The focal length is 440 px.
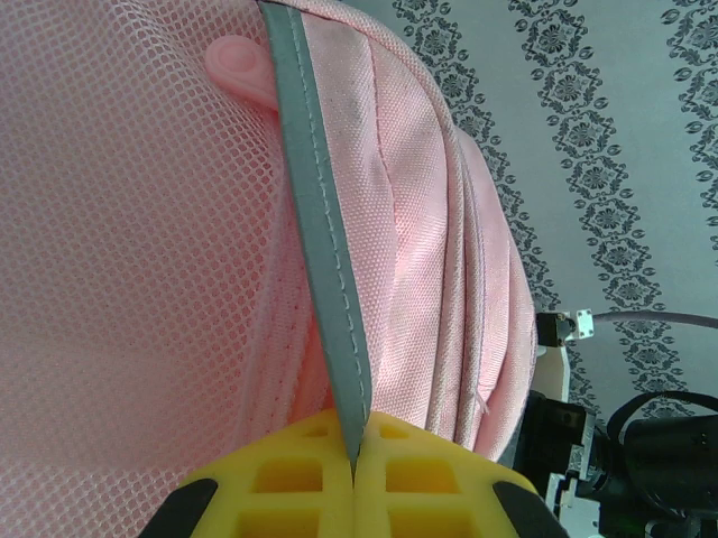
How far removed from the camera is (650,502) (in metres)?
0.29

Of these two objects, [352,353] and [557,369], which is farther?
[557,369]

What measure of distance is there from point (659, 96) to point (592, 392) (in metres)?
0.49

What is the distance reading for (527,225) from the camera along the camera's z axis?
0.65 meters

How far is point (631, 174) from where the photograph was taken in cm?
53.8

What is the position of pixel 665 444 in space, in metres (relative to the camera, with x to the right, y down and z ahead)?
(0.197, 0.108, 0.273)

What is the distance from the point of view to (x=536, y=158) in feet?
1.93

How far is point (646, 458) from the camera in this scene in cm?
27.9

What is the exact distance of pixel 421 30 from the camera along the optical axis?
57.5 centimetres

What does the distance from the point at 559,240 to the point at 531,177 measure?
10.3 centimetres

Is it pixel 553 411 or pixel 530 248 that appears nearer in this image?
pixel 553 411

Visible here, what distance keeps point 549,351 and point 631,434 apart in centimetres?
7.7

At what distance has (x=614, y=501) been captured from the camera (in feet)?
1.01

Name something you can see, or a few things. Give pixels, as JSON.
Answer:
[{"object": "grey trim strip", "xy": [332, 280]}]

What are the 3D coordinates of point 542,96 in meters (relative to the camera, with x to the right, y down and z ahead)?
(0.236, -0.218, 0.542)

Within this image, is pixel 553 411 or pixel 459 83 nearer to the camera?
pixel 553 411

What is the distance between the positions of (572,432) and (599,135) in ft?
1.36

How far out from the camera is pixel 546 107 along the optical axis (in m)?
0.55
